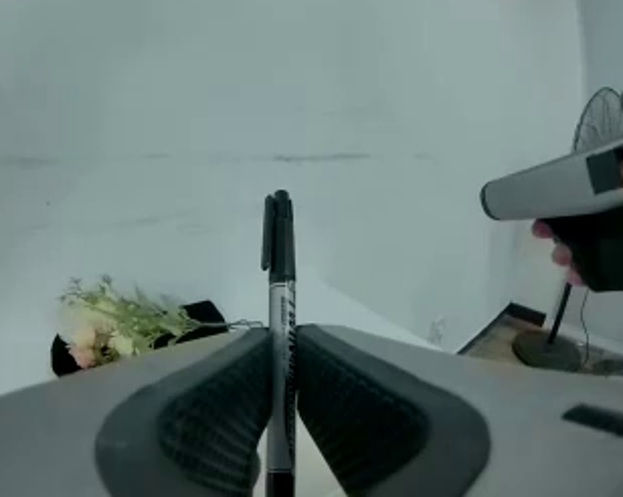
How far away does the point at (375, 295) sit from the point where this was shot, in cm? 94.0 cm.
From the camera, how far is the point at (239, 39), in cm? 46.4 cm.
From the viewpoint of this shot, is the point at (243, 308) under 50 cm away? No.
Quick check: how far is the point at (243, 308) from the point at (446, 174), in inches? 31.9 in.
